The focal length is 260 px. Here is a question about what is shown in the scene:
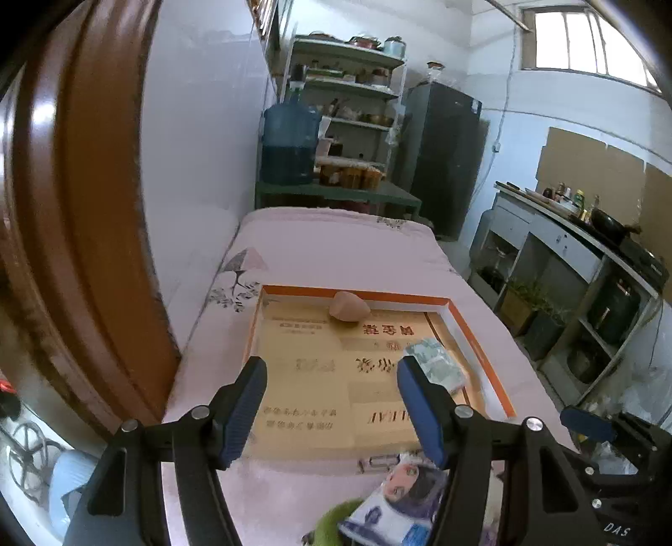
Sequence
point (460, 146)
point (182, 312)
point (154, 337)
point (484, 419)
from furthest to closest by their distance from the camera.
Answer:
point (460, 146) > point (182, 312) > point (154, 337) > point (484, 419)

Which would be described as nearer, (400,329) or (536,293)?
(400,329)

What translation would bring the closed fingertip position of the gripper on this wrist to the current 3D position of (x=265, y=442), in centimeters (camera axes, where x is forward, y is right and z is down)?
(7.3, -6.3, 10.3)

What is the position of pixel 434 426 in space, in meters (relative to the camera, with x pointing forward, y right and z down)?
(0.071, 0.033, 0.043)

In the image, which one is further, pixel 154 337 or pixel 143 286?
pixel 154 337

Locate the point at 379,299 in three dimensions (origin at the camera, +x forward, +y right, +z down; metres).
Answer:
(0.383, 0.069, 0.009)

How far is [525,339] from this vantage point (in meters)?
1.162

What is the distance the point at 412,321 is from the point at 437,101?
218.9cm

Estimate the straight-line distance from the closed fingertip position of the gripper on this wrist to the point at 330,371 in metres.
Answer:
0.164

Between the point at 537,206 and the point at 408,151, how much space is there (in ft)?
4.506

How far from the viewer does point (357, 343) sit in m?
0.328

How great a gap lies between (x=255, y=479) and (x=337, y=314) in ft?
0.769

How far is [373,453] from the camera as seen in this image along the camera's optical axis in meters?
0.210

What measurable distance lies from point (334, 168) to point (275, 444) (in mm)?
1173

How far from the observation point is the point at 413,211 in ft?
4.101

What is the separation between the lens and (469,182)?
2.130 m

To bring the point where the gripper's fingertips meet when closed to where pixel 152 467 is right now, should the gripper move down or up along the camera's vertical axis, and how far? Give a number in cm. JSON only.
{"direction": "down", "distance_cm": 2.0}

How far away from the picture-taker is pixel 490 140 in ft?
5.880

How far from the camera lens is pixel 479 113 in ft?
5.308

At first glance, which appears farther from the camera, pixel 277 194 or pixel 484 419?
pixel 277 194

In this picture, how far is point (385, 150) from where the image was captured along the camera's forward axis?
209.1cm

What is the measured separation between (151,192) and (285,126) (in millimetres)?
1009

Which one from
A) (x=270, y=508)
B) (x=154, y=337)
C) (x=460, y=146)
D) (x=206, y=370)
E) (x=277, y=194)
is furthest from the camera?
(x=460, y=146)

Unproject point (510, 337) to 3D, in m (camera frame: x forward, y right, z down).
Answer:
(0.390, 0.328, 0.081)

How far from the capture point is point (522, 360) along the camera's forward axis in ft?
1.123

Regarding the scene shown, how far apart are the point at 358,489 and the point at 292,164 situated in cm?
121.0

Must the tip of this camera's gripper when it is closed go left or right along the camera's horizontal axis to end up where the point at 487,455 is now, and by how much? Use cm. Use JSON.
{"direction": "right", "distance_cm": 4.3}
